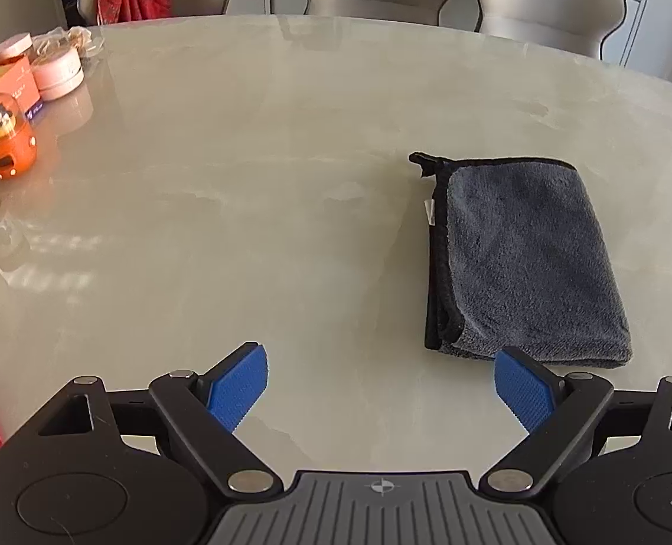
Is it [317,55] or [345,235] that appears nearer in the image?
[345,235]

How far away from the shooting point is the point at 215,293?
337 millimetres

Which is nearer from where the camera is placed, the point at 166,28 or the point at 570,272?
the point at 570,272

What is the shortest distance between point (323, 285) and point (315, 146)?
179 mm

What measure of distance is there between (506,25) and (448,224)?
1.104 meters

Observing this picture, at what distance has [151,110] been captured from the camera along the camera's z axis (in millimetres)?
512

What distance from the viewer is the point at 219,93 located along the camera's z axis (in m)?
0.530

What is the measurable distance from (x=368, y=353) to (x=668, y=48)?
5.489 feet

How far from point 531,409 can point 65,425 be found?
115mm

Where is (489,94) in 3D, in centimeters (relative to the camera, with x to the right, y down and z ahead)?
(20.1, -23.7, 52.8)

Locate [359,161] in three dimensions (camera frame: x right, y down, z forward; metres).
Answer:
(0.022, -0.111, 0.434)

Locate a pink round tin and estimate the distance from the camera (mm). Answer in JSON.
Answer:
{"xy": [57, 70], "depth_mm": 528}

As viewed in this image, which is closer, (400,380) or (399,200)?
(400,380)

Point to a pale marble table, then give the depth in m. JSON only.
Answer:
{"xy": [261, 181], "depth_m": 0.417}

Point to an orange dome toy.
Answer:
(4,137)

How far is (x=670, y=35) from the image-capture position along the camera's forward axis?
107.8cm

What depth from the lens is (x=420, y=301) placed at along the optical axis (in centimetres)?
33.0

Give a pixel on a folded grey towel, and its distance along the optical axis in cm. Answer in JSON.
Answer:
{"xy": [527, 258], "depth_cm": 30.2}

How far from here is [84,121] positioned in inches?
20.09

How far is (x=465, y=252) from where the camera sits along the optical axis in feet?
0.993

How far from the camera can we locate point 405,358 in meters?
0.300
